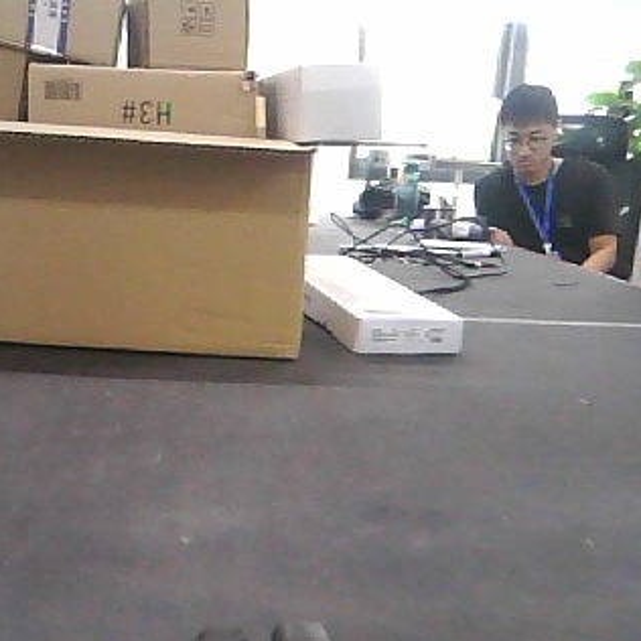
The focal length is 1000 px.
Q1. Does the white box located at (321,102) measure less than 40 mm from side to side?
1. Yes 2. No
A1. 2

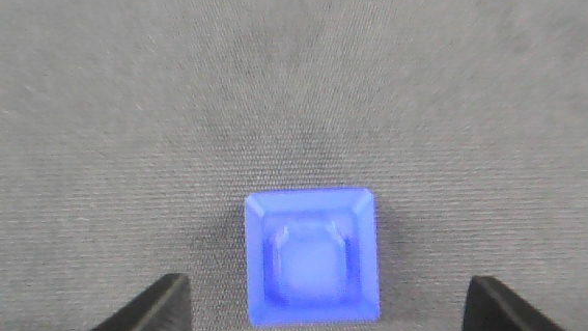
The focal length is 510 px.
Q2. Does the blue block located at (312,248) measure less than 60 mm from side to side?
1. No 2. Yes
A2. 2

